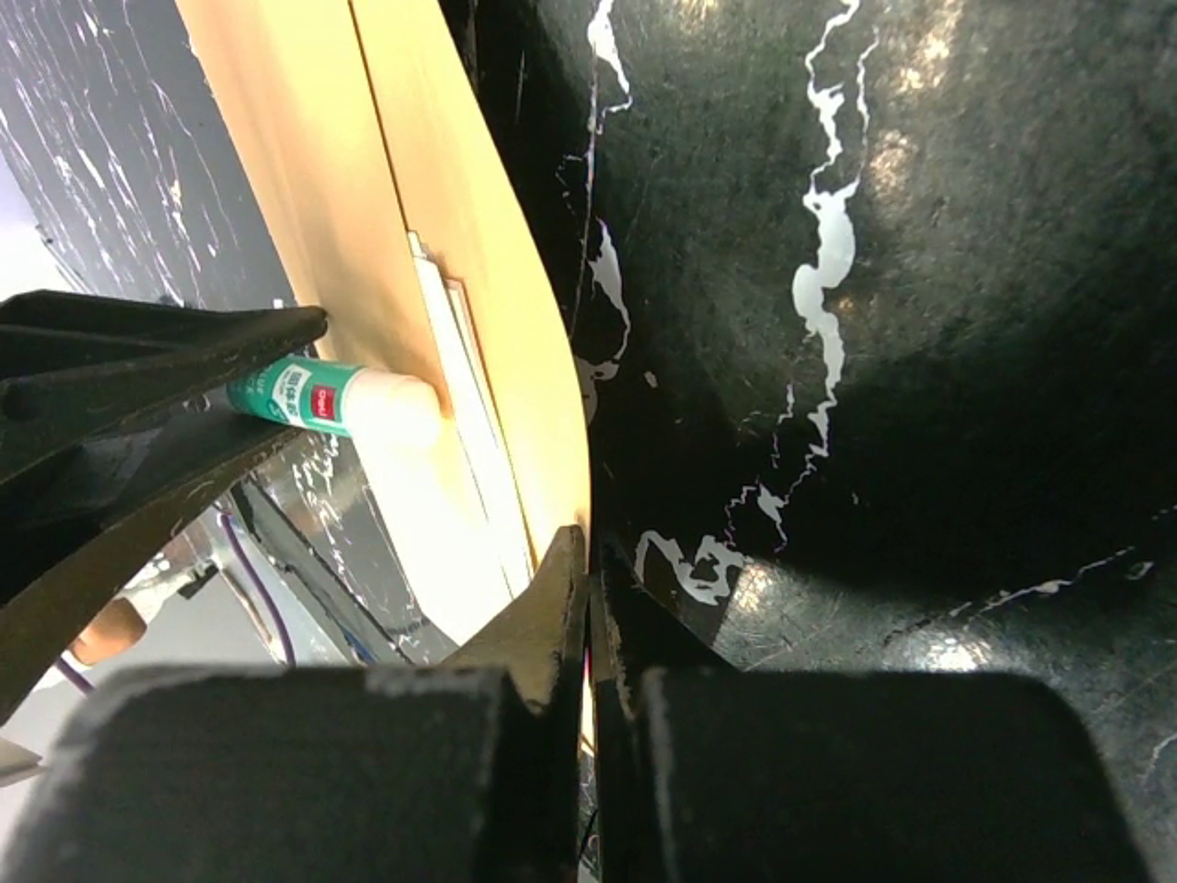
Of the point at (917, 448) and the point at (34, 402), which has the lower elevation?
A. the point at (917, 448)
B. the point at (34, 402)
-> A
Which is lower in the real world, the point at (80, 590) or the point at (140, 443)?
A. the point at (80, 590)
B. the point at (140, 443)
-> B
